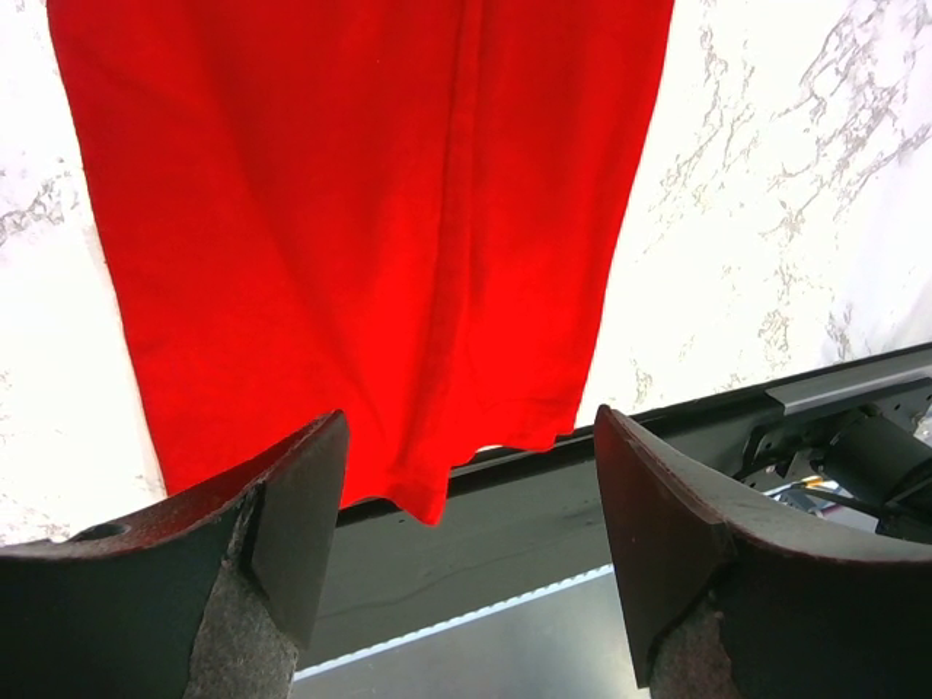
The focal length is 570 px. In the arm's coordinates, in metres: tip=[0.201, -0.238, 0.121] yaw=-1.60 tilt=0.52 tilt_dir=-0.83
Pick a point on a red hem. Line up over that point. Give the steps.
Red hem: pixel (423, 492)
Where the gripper would land: (373, 279)
Offset right in the picture ≈ 0.012 m
Offset up in the picture ≈ -0.115 m
Picture right, in the arm's axes = (cos(yaw), sin(yaw)) = (cos(-1.60), sin(-1.60)) = (-0.029, -1.000)
Picture up, in the arm's axes = (-sin(yaw), cos(yaw)) = (1.000, -0.029)
Move = offset right · picture right + offset up · picture up = 0.012 · (-0.029, -1.000) + (-0.115) · (1.000, -0.029) = (-0.115, -0.009) m
New position = tip + move = (0.201, -0.238) + (-0.115, -0.009) = (0.086, -0.247) m
Distance to move = √((-0.115)² + (-0.009)²) = 0.115 m
Lined up before the move (within 0.02 m)? 0.115 ≥ 0.02, so no
